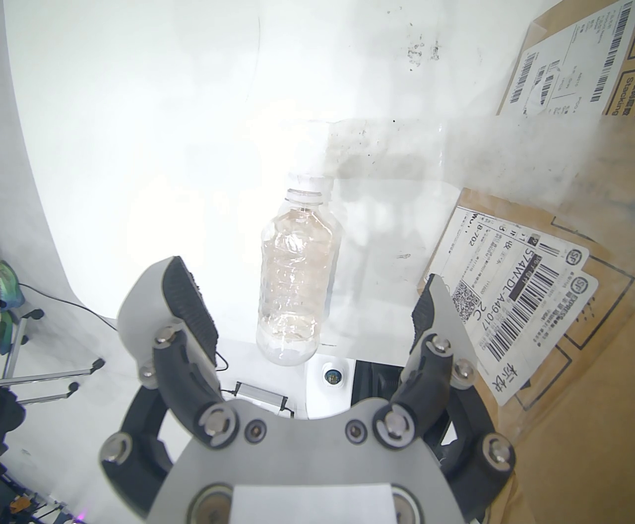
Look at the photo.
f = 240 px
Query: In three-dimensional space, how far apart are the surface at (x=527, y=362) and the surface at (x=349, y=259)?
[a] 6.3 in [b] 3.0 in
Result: a
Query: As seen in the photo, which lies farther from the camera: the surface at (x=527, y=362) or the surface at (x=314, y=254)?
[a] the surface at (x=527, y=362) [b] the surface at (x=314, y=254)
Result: b
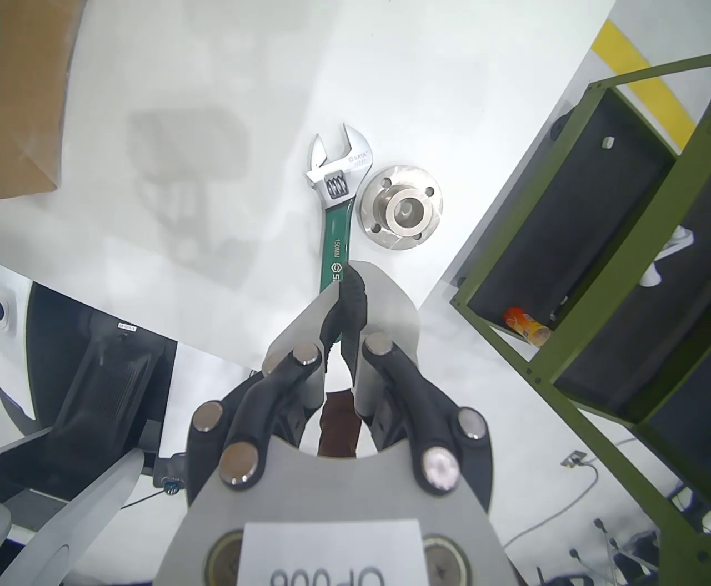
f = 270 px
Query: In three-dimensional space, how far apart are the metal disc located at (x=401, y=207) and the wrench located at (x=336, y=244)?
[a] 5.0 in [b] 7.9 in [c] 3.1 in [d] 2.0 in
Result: d
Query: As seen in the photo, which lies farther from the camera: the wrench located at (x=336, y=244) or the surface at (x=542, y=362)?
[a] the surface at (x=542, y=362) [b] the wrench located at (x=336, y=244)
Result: a
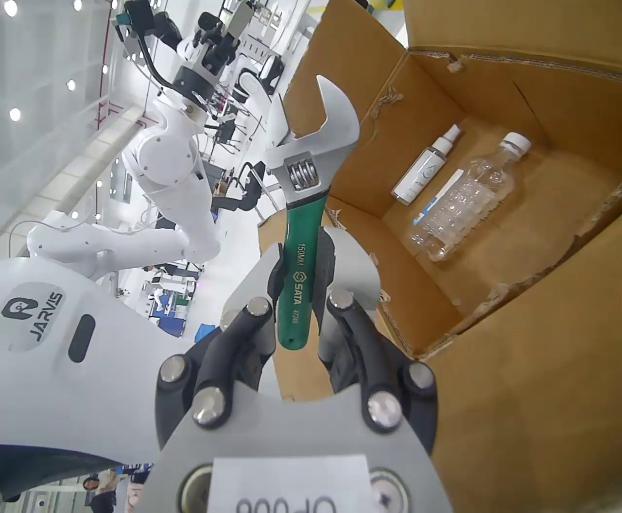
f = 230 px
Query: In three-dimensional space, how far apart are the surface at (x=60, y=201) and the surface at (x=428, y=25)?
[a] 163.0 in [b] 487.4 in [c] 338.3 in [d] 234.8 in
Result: d
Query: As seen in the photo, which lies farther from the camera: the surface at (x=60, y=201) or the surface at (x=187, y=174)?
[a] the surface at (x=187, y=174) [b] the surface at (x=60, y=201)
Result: b
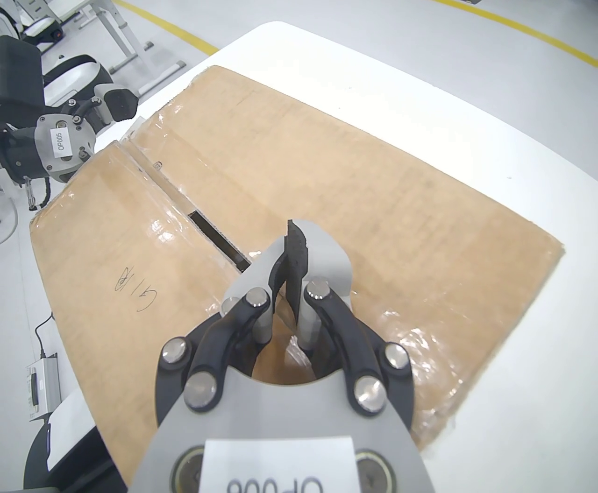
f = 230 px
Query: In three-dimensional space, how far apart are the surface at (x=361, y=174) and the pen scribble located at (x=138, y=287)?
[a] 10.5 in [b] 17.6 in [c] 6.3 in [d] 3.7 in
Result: c
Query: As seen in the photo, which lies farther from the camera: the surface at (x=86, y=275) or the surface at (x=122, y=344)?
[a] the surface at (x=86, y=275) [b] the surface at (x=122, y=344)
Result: a
